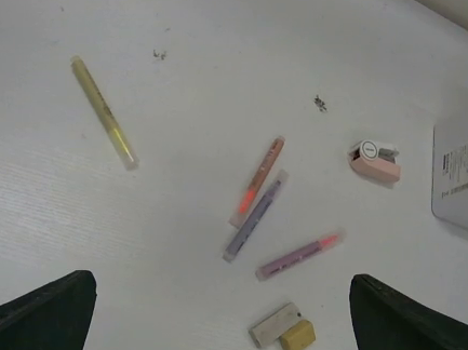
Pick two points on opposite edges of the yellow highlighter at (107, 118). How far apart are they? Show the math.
True size ≈ 12.5 cm
Endpoints: (73, 57), (134, 168)
Size in pixels = √((134 − 73)² + (168 − 57)²) = 127 px
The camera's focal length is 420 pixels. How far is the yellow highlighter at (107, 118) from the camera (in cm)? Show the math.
Distance from the camera = focal length × true size ÷ size in pixels = 420 × 12.5 ÷ 127 = 41.3 cm
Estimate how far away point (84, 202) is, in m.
0.377
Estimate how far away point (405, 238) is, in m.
0.509
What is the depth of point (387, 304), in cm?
11.4
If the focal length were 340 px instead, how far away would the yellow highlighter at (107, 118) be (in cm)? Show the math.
Distance from the camera = focal length × true size ÷ size in pixels = 340 × 12.5 ÷ 127 = 33.5 cm
